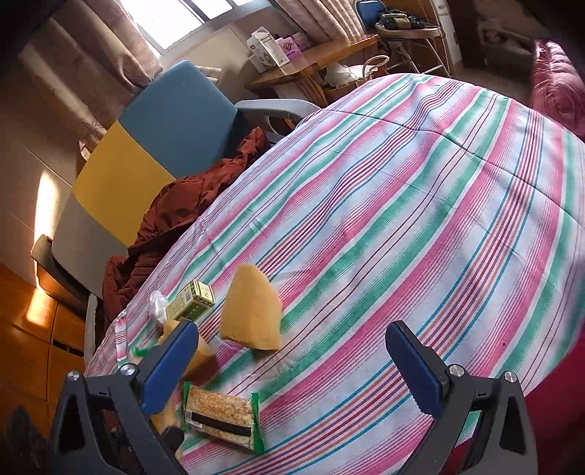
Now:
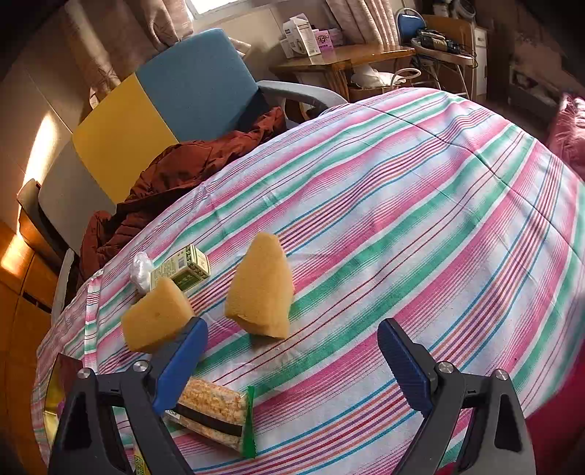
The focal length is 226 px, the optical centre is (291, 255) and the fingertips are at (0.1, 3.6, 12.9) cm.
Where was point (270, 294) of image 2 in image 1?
[253, 315]
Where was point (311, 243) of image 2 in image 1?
[293, 261]
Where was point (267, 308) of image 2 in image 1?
[251, 327]
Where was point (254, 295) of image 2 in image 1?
[240, 318]
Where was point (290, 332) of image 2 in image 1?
[283, 343]
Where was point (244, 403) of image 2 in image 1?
[250, 408]
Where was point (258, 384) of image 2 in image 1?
[262, 391]
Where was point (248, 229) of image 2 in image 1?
[241, 257]
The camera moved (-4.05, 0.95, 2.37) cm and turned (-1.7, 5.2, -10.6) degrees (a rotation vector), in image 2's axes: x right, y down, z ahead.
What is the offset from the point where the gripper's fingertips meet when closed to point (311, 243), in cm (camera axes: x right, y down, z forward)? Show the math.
In image 1: (293, 261)
Lens distortion: small
With the camera's turn undone = (293, 261) rotated by (1.7, -5.2, 10.6) degrees = (272, 253)
Disparity in x = 272 − 311 = -39 px
Pixels from centre = 272 − 291 = -19 px
Depth = (focal length × move right − pixels from centre × move ahead) / disparity = (226 × (-4.05) − (-19) × 2.37) / (-39) = (-915.3 − (-45.03)) / (-39) = -870.27 / (-39) = 22.3 cm
Right of the camera = (x − centre x) × depth / focal length = (311 − 291) × 22.3 / 226 = 2.0 cm
Down from the camera = (y − centre y) × depth / focal length = (243 − 255) × 22.3 / 226 = -1.2 cm
From the fingertips = (right, down, depth) − fingertips = (2.0, -1.2, 22.3) − (0.1, 3.6, 12.9) = (1.9, -4.8, 9.4) cm
Between the fingers? no
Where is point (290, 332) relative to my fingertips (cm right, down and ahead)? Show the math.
In image 1: (283, 343)
Lens distortion: small
With the camera's turn undone = (283, 343) rotated by (1.7, -5.2, 10.6) degrees = (247, 331)
Disparity in x = 247 − 290 = -43 px
Pixels from centre = 247 − 291 = -44 px
Depth = (focal length × move right − pixels from centre × move ahead) / disparity = (226 × (-4.05) − (-44) × 2.37) / (-43) = (-915.3 − (-104.28)) / (-43) = -811.02 / (-43) = 18.9 cm
Right of the camera ≈ -0.1 cm
Down from the camera ≈ 6.7 cm
From the fingertips = (right, down, depth) − fingertips = (-0.1, 6.7, 18.9) − (0.1, 3.6, 12.9) = (-0.2, 3.1, 6.0) cm
Between the fingers? no
